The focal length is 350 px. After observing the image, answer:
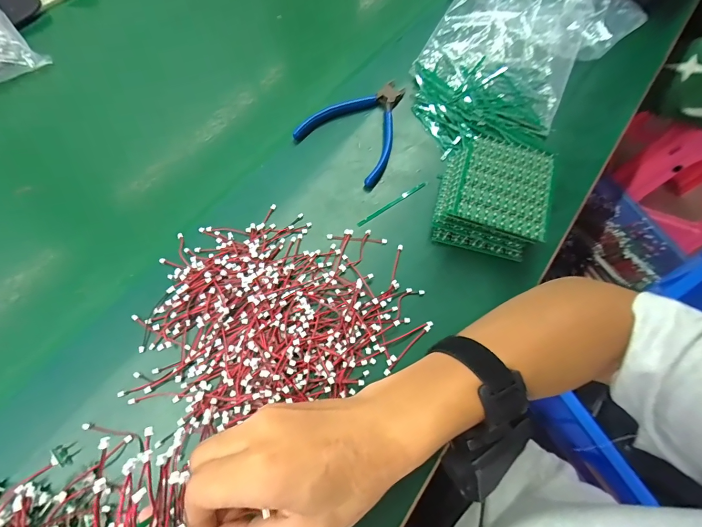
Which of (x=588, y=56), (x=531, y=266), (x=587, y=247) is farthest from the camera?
(x=587, y=247)

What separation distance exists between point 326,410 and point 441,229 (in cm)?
21.0

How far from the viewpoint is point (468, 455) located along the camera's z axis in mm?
235

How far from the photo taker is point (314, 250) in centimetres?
33.4

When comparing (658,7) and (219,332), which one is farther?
(658,7)

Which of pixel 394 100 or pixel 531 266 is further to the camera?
pixel 394 100

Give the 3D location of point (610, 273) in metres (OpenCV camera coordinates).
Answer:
(0.609, 0.024, 0.821)

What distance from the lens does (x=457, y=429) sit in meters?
0.208

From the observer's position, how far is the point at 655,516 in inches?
9.04

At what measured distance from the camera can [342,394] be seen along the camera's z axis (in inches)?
11.26

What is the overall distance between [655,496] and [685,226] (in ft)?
3.128

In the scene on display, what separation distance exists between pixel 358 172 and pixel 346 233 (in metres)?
0.076

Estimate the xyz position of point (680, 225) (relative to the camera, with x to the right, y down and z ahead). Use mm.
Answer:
(1014, -117, 1074)

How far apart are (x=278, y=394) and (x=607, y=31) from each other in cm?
61.0

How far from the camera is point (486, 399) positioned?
8.49 inches

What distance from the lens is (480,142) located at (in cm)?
33.1

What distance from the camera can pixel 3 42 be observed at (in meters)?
0.413

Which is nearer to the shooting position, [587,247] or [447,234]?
[447,234]

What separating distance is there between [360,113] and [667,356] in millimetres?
358

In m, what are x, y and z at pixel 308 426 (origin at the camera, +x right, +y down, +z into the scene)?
(-0.022, 0.086, 0.186)

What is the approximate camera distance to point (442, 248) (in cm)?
34.9

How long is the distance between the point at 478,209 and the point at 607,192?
32.07 inches

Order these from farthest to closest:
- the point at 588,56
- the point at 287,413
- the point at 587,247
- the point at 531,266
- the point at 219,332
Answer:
the point at 587,247, the point at 588,56, the point at 531,266, the point at 219,332, the point at 287,413
